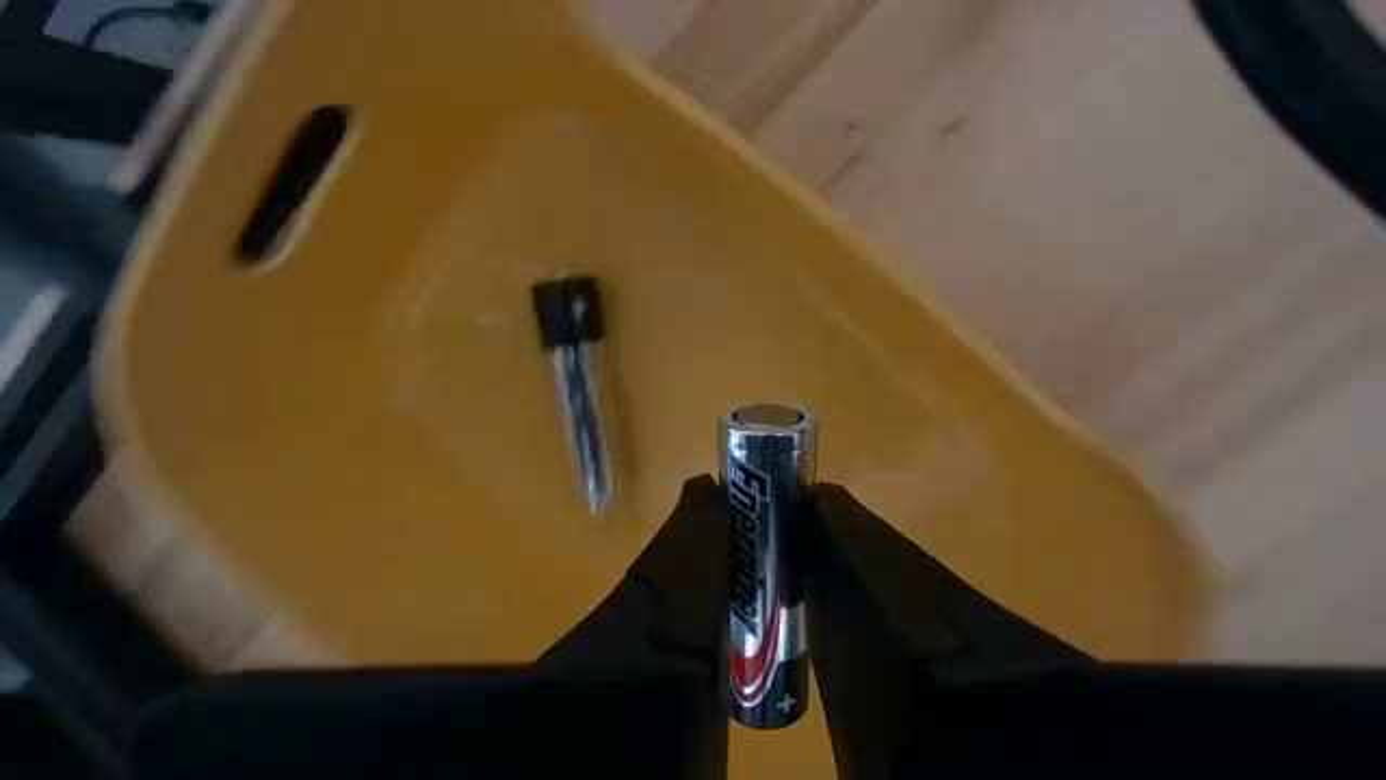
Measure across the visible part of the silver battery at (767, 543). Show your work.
True size ≈ 4.6 cm
Edges: (767, 404), (767, 729)
Apparent size = 729 - 404 = 325 px
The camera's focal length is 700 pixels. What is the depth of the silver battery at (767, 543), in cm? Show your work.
Depth = focal length × true size / apparent size = 700 × 4.6 / 325 = 9.9 cm
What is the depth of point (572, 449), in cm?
15.1
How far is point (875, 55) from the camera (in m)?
0.13
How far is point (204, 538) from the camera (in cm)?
11.4
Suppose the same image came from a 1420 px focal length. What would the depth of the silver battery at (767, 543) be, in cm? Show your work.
Depth = focal length × true size / apparent size = 1420 × 4.6 / 325 = 20.1 cm
